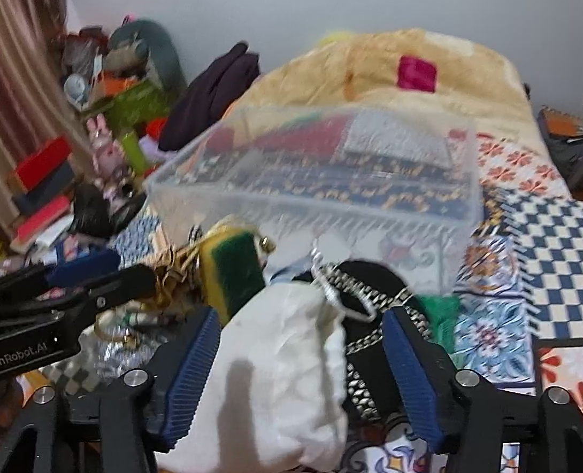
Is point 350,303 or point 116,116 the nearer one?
point 350,303

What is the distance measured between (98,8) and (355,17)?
63.91 inches

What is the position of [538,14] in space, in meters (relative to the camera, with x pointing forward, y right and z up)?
(0.874, 1.064, 0.962)

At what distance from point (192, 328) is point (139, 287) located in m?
0.088

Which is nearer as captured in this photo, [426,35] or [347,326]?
[347,326]

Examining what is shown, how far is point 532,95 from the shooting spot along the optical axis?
1.152m

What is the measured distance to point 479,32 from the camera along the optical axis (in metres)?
1.070

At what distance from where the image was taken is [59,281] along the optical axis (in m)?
0.186

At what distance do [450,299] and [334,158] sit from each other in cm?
21.1

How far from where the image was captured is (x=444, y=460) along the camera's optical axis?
0.131m

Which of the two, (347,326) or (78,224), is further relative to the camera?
(78,224)

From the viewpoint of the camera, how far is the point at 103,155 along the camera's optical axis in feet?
3.476

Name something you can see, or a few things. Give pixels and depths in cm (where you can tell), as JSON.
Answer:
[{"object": "yellow-green sponge", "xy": [237, 269], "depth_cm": 20.5}, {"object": "white drawstring bag", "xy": [276, 386], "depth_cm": 11.9}, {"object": "empty clear plastic box", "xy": [323, 177]}, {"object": "black patterned pouch", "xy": [377, 301], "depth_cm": 17.2}]

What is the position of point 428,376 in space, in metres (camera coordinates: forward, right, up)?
(0.076, 0.036, -0.037)

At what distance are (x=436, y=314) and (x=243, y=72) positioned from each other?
924 mm

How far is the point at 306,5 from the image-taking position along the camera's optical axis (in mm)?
1257

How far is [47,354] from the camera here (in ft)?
0.353

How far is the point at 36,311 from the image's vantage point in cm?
12.0
